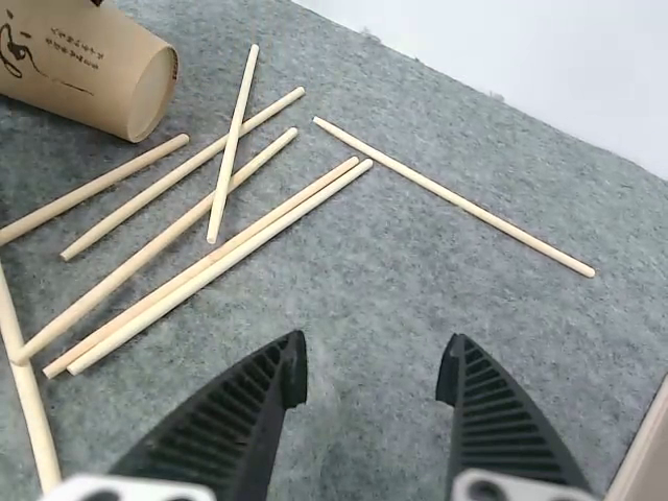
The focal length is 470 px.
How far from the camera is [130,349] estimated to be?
0.202 metres

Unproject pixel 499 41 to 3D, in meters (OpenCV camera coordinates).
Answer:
(0.133, -0.160, 0.373)

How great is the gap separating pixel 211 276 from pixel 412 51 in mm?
284

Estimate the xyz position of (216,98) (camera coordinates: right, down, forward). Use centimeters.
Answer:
(-7.2, -9.4, 30.4)

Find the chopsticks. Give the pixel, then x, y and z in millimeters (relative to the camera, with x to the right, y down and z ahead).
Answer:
(214, 225), at (-58, -10, 240)

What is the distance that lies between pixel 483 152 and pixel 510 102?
0.093 meters

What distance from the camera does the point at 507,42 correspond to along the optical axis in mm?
370

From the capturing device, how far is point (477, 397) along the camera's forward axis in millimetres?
106

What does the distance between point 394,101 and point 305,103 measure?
69mm

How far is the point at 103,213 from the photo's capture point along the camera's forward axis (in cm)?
22.9

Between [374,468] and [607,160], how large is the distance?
30.6 centimetres

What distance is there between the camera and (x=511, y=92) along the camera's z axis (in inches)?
15.51

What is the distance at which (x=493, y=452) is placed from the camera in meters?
0.091

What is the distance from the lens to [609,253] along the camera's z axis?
303 millimetres

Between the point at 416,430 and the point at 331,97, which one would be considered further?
the point at 331,97

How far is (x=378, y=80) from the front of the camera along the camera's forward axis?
0.360 metres

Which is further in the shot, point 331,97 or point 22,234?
point 331,97
